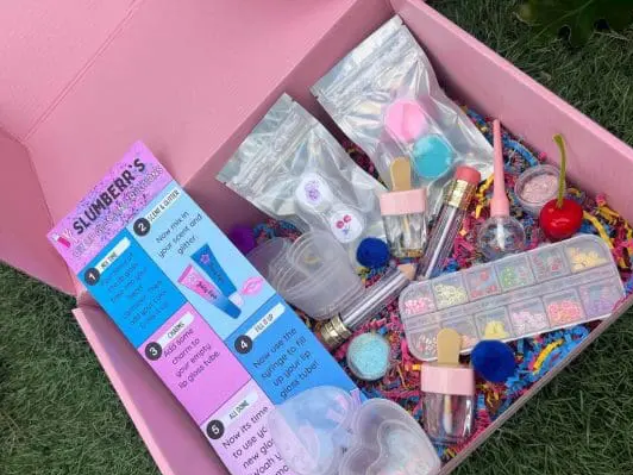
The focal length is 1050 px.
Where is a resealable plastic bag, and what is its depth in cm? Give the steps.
Position in the image: (402, 112)
Endpoints: (348, 55), (483, 179)
Apparent size = √((483 − 348)² + (179 − 55)²) = 183 px
Actual size ≈ 11.3 cm
Distance from the camera = focal length × actual size / apparent size = 1050 × 11.3 / 183 = 64.8 cm
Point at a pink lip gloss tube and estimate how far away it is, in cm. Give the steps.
Position in the image: (447, 393)
Endpoints: (447, 329), (449, 444)
Apparent size = √((449 − 447)² + (444 − 329)²) = 115 px
Actual size ≈ 6.8 cm
Distance from the camera = focal length × actual size / apparent size = 1050 × 6.8 / 115 = 62.1 cm
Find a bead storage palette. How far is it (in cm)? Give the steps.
Position in the image: (515, 297)
Endpoints: (403, 323), (618, 273)
Apparent size = √((618 − 403)² + (323 − 273)²) = 221 px
Actual size ≈ 13.0 cm
Distance from the camera = focal length × actual size / apparent size = 1050 × 13.0 / 221 = 61.8 cm
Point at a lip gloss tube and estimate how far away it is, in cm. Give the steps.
Position in the image: (449, 220)
Endpoints: (424, 279), (471, 168)
Apparent size = √((471 − 424)² + (279 − 168)²) = 121 px
Actual size ≈ 7.4 cm
Distance from the camera = focal length × actual size / apparent size = 1050 × 7.4 / 121 = 64.2 cm
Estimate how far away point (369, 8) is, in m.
0.629
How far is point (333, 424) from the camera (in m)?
0.607
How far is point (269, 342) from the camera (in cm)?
61.8
